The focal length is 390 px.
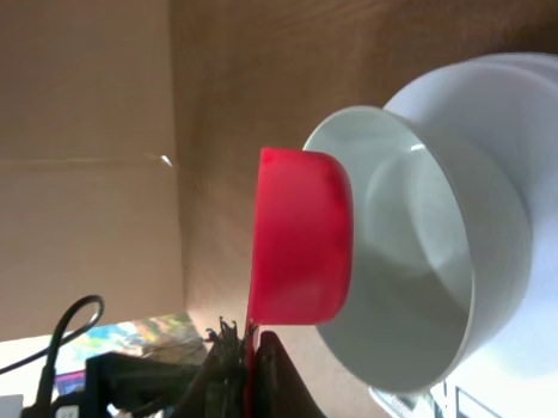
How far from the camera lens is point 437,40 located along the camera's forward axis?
0.223m

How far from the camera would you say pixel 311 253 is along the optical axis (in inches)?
3.82

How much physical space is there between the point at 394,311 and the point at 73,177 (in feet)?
2.720

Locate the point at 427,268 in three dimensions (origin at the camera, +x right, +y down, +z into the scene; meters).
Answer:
(0.071, 0.028, 0.191)

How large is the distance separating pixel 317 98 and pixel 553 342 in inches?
9.87

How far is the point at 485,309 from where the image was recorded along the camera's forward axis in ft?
0.405

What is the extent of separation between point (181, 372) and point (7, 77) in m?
0.772

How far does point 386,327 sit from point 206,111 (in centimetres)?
53.5

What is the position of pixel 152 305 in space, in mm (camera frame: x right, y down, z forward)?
(-330, 251, 992)

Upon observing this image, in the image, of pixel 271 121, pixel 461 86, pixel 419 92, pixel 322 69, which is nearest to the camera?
pixel 461 86

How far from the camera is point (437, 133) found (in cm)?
14.9

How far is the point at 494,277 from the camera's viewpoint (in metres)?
0.124

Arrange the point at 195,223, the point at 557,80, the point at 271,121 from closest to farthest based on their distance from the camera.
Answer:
the point at 557,80 < the point at 271,121 < the point at 195,223

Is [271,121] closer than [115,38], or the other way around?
[271,121]

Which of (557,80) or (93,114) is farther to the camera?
(93,114)

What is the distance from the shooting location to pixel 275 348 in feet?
0.268

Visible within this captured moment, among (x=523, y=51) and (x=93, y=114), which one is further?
(x=93, y=114)

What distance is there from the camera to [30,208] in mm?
815

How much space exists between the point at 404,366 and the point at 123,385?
6.83 inches

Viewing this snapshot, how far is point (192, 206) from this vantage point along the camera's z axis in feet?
2.632

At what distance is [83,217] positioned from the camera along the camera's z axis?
2.848 ft

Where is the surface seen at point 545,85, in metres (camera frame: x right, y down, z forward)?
(0.093, -0.043, 0.140)

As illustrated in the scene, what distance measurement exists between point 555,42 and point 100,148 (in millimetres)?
855
